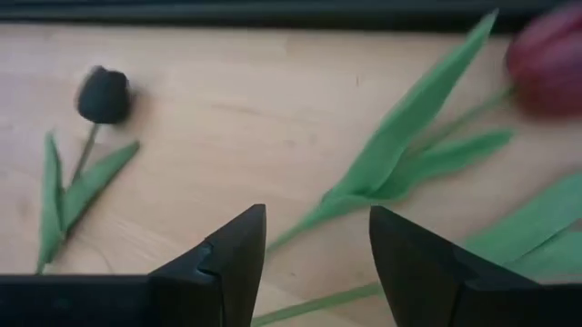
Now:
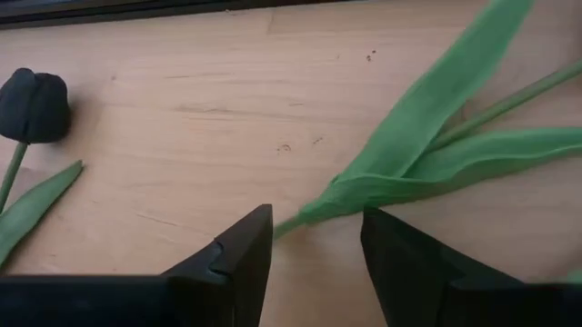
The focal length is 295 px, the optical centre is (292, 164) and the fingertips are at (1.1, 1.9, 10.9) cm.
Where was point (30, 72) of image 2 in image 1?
[104, 70]
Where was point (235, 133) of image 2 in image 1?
[254, 128]
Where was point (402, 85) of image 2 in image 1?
[380, 107]
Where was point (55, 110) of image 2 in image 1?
[120, 100]
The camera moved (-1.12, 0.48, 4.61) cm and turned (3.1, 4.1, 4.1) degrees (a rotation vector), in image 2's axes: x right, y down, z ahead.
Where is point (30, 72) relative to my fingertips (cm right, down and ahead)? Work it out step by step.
In image 1: (104, 70)
Lens distortion: small
With the camera's turn undone = (104, 70) rotated by (-3.1, -4.1, -4.1) degrees = (70, 98)
Disparity in x = 70 - 30 = 40 px
Pixels from centre = 70 - 292 = -222 px
Depth = (focal length * move right - pixels from centre * move ahead) / disparity = (295 * (-1.12) - (-222) * 4.61) / 40 = (-330.4 - (-1023.42)) / 40 = 693.02 / 40 = 17.3 cm
Right of the camera ≈ -15.6 cm
Down from the camera ≈ -5.5 cm
Offset = (right, down, depth) - fingertips = (-15.6, -5.5, 17.3) - (1.1, 1.9, 10.9) = (-16.7, -7.4, 6.4) cm
Would the fingertips close on that exact spot? no
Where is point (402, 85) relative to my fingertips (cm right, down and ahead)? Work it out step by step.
In image 1: (380, 107)
Lens distortion: small
With the camera's turn undone = (380, 107) rotated by (-3.1, -4.1, -4.1) degrees = (353, 119)
Disparity in x = 353 - 402 = -49 px
Pixels from centre = 353 - 292 = 61 px
Depth = (focal length * move right - pixels from centre * move ahead) / disparity = (295 * (-1.12) - 61 * 4.61) / (-49) = (-330.4 - 281.21) / (-49) = -611.61 / (-49) = 12.5 cm
Right of the camera = (x - centre x) * depth / focal length = (402 - 292) * 12.5 / 295 = 4.7 cm
Down from the camera = (y - centre y) * depth / focal length = (85 - 164) * 12.5 / 295 = -3.3 cm
Offset = (right, down, depth) - fingertips = (4.7, -3.3, 12.5) - (1.1, 1.9, 10.9) = (3.6, -5.2, 1.6) cm
Would the fingertips close on that exact spot? no
